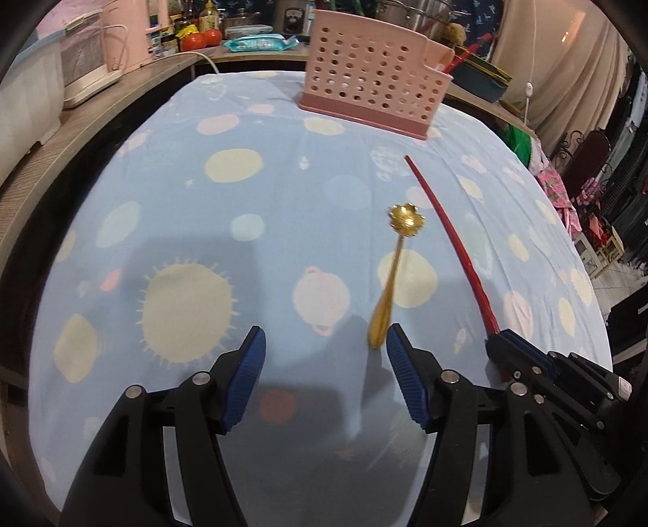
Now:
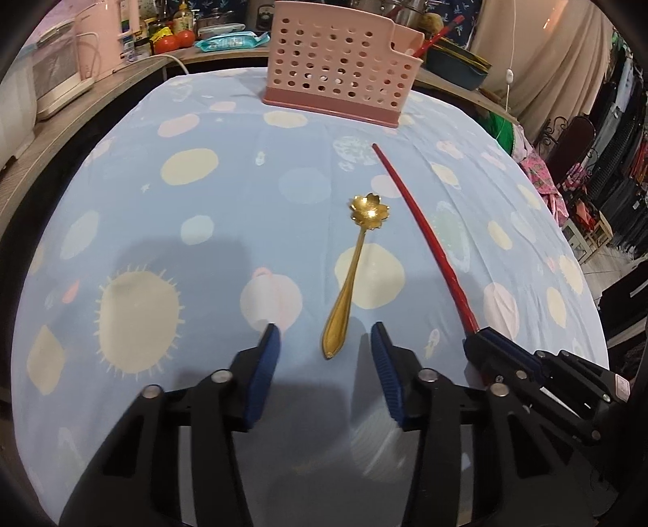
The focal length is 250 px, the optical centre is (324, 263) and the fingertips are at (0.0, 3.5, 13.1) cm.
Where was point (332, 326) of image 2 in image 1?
[376, 322]
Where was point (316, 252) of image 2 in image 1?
[360, 255]
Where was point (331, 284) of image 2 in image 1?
[375, 285]
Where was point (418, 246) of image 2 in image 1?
[448, 254]
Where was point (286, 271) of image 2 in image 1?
[334, 271]
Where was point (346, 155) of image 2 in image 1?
[383, 165]
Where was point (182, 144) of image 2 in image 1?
[224, 143]
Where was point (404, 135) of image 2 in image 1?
[433, 148]
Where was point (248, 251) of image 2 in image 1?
[296, 250]
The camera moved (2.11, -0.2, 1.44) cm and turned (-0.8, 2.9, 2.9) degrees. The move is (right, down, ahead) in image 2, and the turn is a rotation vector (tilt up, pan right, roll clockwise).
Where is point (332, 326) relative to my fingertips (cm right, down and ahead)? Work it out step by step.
Match in image 1: (376, 322)
Lens distortion: small
Without the rotation = (376, 322) rotated by (0.8, -2.9, -2.9) degrees = (366, 315)
Disparity in x = 366 - 332 = 34 px
Pixels from centre = 366 - 324 = 42 px
Depth = (focal length · move right - pixels from centre · move ahead) / disparity = (250 · 2.11 - 42 · 1.44) / 34 = (527.5 - 60.48) / 34 = 467.02 / 34 = 13.7 cm
Right of the camera = (x - centre x) · depth / focal length = (332 - 324) · 13.7 / 250 = 0.4 cm
Down from the camera = (y - centre y) · depth / focal length = (326 - 263) · 13.7 / 250 = 3.5 cm
Offset = (right, down, depth) - fingertips = (0.4, 3.5, 13.7) - (0.0, 3.5, 13.1) = (0.4, 0.0, 0.6) cm
Between the fingers? maybe
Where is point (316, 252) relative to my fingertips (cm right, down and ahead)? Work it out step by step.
Match in image 1: (360, 255)
Lens distortion: small
Without the rotation = (360, 255) rotated by (0.8, -2.9, -2.9) degrees = (347, 250)
Disparity in x = 347 - 316 = 31 px
Pixels from centre = 347 - 324 = 23 px
Depth = (focal length · move right - pixels from centre · move ahead) / disparity = (250 · 2.11 - 23 · 1.44) / 31 = (527.5 - 33.12) / 31 = 494.38 / 31 = 15.9 cm
Right of the camera = (x - centre x) · depth / focal length = (316 - 324) · 15.9 / 250 = -0.5 cm
Down from the camera = (y - centre y) · depth / focal length = (252 - 263) · 15.9 / 250 = -0.7 cm
Offset = (right, down, depth) - fingertips = (-0.5, -0.7, 15.9) - (0.0, 3.5, 13.1) = (-0.5, -4.2, 2.8) cm
Between the fingers? no
